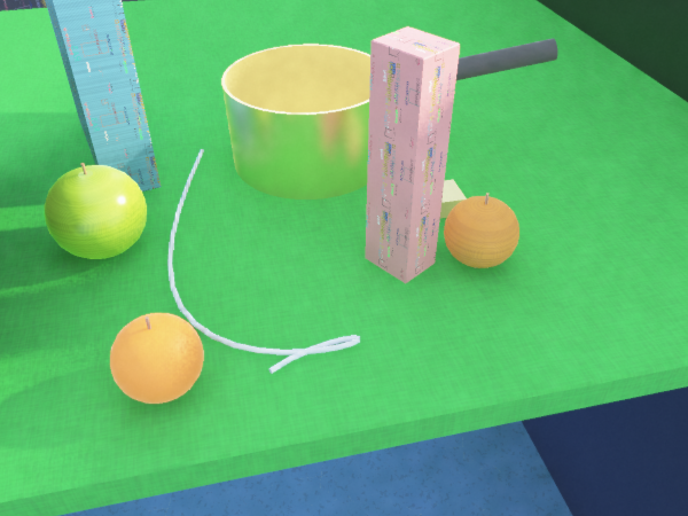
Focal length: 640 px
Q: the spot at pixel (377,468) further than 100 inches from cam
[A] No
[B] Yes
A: [A]
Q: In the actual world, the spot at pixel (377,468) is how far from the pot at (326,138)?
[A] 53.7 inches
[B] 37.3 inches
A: [B]
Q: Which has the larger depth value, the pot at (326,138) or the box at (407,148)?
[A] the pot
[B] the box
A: [A]
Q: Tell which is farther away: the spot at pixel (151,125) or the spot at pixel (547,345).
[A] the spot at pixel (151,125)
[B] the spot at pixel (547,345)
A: [A]
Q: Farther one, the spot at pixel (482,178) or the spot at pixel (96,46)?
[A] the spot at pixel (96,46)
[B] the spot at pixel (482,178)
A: [B]
